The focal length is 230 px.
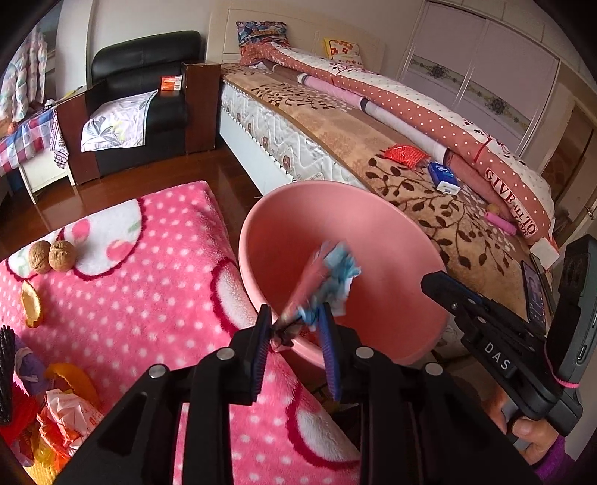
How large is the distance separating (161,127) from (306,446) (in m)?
1.30

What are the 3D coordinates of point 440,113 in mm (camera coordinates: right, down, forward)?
(365, -354, 419)

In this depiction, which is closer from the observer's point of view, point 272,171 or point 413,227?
point 413,227

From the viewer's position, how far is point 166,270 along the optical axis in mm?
188

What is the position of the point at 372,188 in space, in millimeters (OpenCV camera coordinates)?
(145, -125, 417)

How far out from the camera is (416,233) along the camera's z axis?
0.26 m

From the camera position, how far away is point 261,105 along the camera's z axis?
2.247ft

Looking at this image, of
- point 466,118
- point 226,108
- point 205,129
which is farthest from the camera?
point 466,118

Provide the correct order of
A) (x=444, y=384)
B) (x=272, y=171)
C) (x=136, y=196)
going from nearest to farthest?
(x=444, y=384) → (x=272, y=171) → (x=136, y=196)

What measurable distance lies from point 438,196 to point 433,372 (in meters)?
0.41

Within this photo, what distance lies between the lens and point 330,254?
0.15m

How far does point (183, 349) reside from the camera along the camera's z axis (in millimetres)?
151

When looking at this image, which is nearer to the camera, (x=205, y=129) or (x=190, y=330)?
(x=190, y=330)

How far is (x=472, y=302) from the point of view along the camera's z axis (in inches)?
4.85

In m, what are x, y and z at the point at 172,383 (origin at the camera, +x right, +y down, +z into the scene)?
(-0.042, 0.044, 0.060)

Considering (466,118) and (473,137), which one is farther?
(466,118)

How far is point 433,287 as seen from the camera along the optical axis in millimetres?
158

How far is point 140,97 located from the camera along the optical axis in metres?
0.82

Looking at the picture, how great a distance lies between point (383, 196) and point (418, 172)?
11.2 centimetres

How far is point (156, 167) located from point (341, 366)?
1357 mm

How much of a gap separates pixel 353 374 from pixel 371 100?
772 millimetres

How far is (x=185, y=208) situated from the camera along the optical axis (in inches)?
9.10

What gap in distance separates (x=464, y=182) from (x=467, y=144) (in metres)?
0.11
